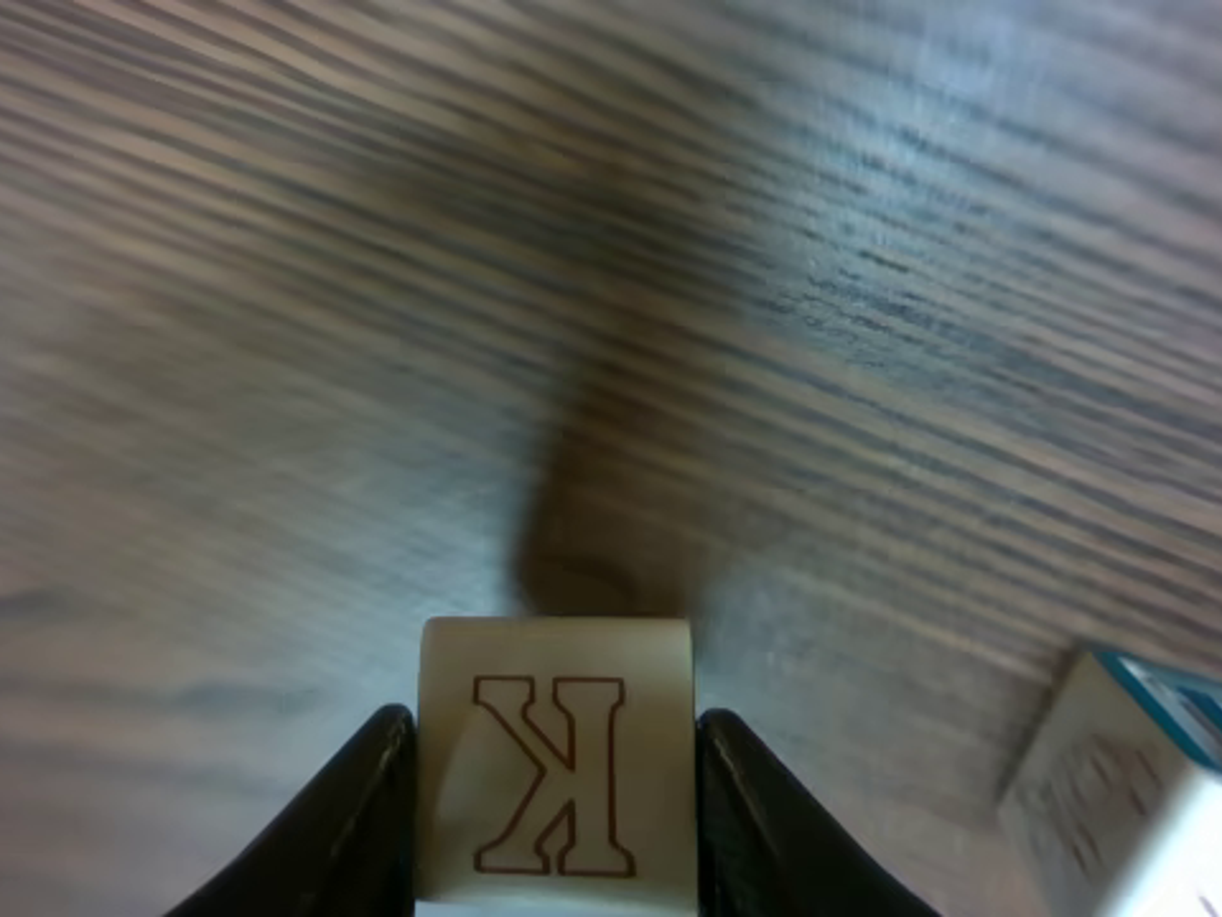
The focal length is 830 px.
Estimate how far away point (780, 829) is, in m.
0.065
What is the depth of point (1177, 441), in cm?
10.8
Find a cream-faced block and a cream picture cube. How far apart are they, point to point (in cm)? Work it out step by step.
Cream-faced block: pixel (558, 806), depth ≈ 8.5 cm
Cream picture cube: pixel (1187, 811), depth ≈ 9.1 cm
Offset across the image ≈ 7.0 cm
Depth offset = 9.1 − 8.5 = 0.6 cm
Straight-line distance = √(offset across the image² + depth offset²) = √(7.0² + 0.6²) = 7.0 cm
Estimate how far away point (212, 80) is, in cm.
11.3
